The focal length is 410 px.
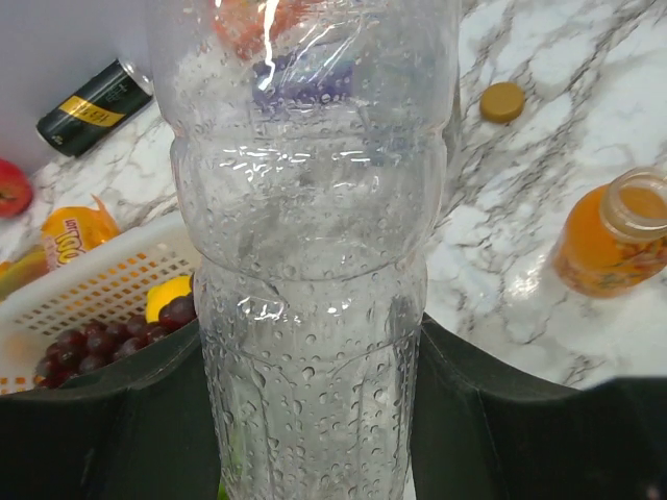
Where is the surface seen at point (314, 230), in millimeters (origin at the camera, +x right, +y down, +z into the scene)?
(-5, -5, 85)

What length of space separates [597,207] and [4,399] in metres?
0.287

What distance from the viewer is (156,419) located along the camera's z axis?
0.074 meters

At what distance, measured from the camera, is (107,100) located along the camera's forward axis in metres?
0.518

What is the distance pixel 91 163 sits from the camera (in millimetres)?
548

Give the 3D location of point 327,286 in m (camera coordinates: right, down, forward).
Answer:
(-0.002, 0.007, 0.088)

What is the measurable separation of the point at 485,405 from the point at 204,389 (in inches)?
2.74

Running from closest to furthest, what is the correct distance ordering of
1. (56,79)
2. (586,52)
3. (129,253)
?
1. (129,253)
2. (586,52)
3. (56,79)

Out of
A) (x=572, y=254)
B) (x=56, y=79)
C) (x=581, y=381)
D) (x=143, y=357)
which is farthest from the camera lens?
(x=56, y=79)

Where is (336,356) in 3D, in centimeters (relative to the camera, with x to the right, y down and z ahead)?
(0.0, 2.3, 9.3)

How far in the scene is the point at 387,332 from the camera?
9.7 cm

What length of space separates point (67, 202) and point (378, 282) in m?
0.581

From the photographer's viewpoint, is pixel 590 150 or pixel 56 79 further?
pixel 56 79

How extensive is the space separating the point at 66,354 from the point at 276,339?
34.7 centimetres

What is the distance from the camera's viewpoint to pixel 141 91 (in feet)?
1.735

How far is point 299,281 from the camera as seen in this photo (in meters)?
0.088

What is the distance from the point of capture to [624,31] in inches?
15.06

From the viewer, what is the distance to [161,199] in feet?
1.595

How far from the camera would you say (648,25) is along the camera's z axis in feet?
1.239

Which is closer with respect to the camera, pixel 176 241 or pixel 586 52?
pixel 176 241

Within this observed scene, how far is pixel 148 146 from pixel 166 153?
1.44 inches

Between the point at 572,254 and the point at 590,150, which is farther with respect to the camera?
the point at 590,150

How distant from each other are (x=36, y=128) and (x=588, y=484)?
0.656 metres
